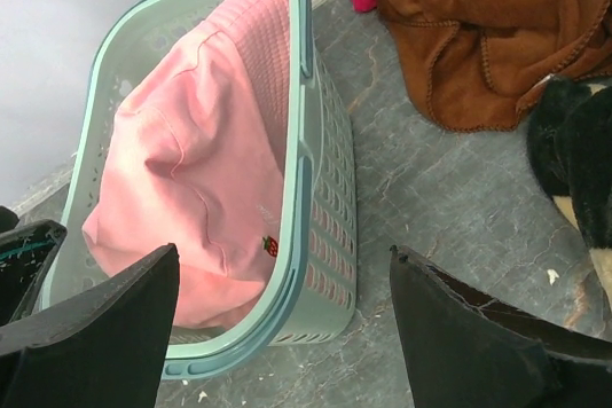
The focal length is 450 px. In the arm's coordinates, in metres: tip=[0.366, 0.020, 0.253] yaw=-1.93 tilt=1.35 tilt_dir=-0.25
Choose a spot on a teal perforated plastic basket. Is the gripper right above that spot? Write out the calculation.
Teal perforated plastic basket: pixel (313, 316)
Spot straight below the gripper: (430, 348)
Gap right in the picture ≈ -0.051 m
Gap up in the picture ≈ 0.011 m
Picture right, in the arm's axes = (cos(yaw), sin(yaw)) = (cos(-1.93), sin(-1.93)) = (-0.352, -0.936)
Picture up, in the arm's axes = (-sin(yaw), cos(yaw)) = (0.936, -0.352)
Move = gap right × picture right + gap up × picture up = -0.051 × (-0.352, -0.936) + 0.011 × (0.936, -0.352) = (0.028, 0.044) m
Target = tip + move = (0.366, 0.020) + (0.028, 0.044) = (0.394, 0.064) m
Length of the move = √(0.028² + 0.044²) = 0.052 m
Lined up (within 0.02 m)? 0.052 ≥ 0.02, so no
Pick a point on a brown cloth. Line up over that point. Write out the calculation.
Brown cloth: pixel (488, 13)
Spot straight below the gripper: (430, 348)
Gap right in the picture ≈ 0.094 m
Gap up in the picture ≈ 0.249 m
Picture right, in the arm's axes = (cos(yaw), sin(yaw)) = (cos(-1.93), sin(-1.93)) = (-0.352, -0.936)
Picture up, in the arm's axes = (-sin(yaw), cos(yaw)) = (0.936, -0.352)
Move = gap right × picture right + gap up × picture up = 0.094 × (-0.352, -0.936) + 0.249 × (0.936, -0.352) = (0.200, -0.176) m
Target = tip + move = (0.366, 0.020) + (0.200, -0.176) = (0.566, -0.156) m
Length of the move = √(0.200² + (-0.176)²) = 0.266 m
Already lined up (within 0.02 m)? 0.266 ≥ 0.02, so no
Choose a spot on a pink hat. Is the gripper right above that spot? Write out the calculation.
Pink hat: pixel (193, 173)
Spot straight below the gripper: (430, 348)
Gap right in the picture ≈ -0.097 m
Gap up in the picture ≈ 0.091 m
Picture right, in the arm's axes = (cos(yaw), sin(yaw)) = (cos(-1.93), sin(-1.93)) = (-0.352, -0.936)
Picture up, in the arm's axes = (-sin(yaw), cos(yaw)) = (0.936, -0.352)
Move = gap right × picture right + gap up × picture up = -0.097 × (-0.352, -0.936) + 0.091 × (0.936, -0.352) = (0.119, 0.059) m
Target = tip + move = (0.366, 0.020) + (0.119, 0.059) = (0.485, 0.079) m
Length of the move = √(0.119² + 0.059²) = 0.133 m
Lined up (within 0.02 m)? 0.133 ≥ 0.02, so no
